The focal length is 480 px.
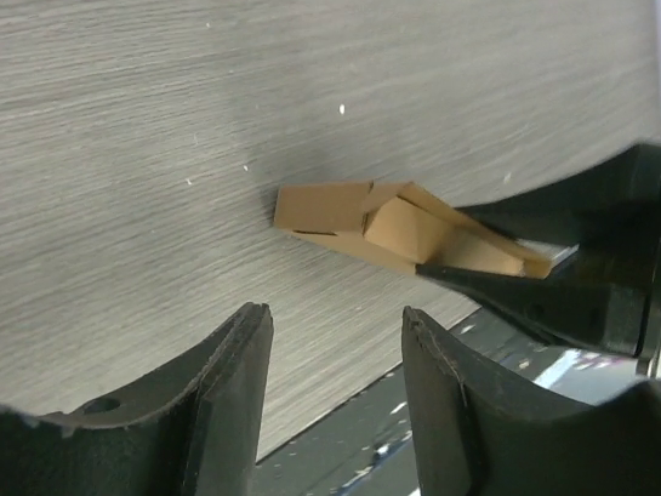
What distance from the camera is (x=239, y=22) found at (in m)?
0.270

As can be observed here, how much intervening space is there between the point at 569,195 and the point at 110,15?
0.744 feet

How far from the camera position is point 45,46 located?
0.716 feet

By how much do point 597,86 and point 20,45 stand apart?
0.521 meters

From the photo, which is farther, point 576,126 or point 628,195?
point 576,126

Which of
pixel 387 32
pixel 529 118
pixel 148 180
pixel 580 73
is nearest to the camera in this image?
pixel 148 180

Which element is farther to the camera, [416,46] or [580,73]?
[580,73]

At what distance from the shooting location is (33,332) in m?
0.222

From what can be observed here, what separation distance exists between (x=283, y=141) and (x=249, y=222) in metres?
0.054

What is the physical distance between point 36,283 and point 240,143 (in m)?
0.125

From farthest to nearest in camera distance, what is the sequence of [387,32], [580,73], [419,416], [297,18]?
[580,73]
[387,32]
[297,18]
[419,416]

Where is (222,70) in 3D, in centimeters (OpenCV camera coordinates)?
(-5.9, -9.8, 26.6)

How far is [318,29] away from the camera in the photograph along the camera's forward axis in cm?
30.0

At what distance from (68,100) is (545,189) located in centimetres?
22.1

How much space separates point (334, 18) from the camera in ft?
1.004

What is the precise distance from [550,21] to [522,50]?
5.6 centimetres

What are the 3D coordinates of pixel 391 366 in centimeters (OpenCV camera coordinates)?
(4.6, 8.9, 35.5)

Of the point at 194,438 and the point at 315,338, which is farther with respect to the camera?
the point at 315,338

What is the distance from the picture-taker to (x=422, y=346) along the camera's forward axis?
0.350ft

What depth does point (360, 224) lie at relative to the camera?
220 mm

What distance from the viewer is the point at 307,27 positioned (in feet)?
0.969

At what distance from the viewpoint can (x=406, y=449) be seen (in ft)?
1.207

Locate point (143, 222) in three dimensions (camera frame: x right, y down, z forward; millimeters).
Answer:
(-96, -13, 247)
